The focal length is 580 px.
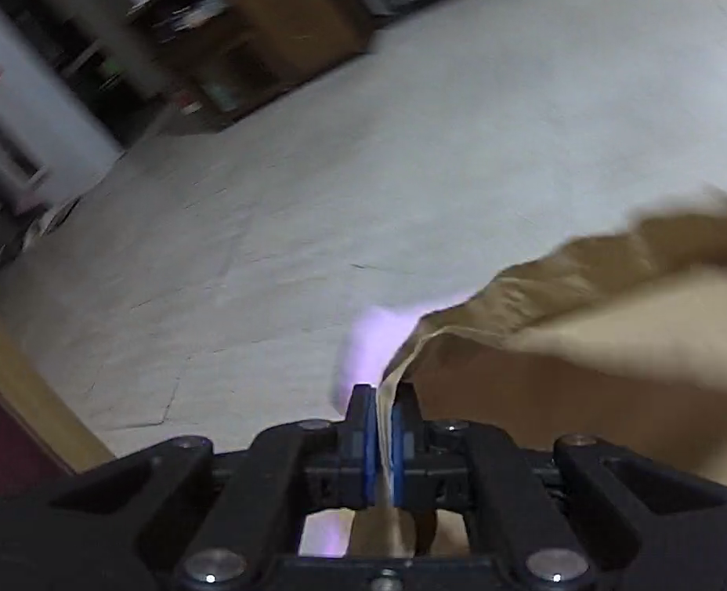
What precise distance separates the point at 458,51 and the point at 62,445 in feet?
4.813

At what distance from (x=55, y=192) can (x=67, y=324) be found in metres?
1.785

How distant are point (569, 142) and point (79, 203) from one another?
9.927 ft

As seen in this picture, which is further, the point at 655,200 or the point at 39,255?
the point at 39,255

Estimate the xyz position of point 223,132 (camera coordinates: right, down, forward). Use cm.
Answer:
(-56.4, -64.6, 222.2)

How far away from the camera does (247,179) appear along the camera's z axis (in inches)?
69.19

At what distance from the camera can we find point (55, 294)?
2.337 meters

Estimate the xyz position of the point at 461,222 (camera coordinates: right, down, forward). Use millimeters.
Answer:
(175, -129, 1031)

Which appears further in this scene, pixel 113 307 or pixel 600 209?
pixel 113 307

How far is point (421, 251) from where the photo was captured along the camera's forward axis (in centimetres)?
104.7

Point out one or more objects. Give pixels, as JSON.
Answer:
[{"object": "tan garment", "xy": [612, 384]}]

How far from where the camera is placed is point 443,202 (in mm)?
1097

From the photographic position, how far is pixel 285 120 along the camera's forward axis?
6.263 ft

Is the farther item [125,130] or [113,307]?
[125,130]

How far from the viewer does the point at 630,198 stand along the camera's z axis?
32.39 inches

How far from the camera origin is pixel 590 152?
0.934 metres

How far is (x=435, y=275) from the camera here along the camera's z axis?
984 mm

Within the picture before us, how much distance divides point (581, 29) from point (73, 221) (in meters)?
2.807
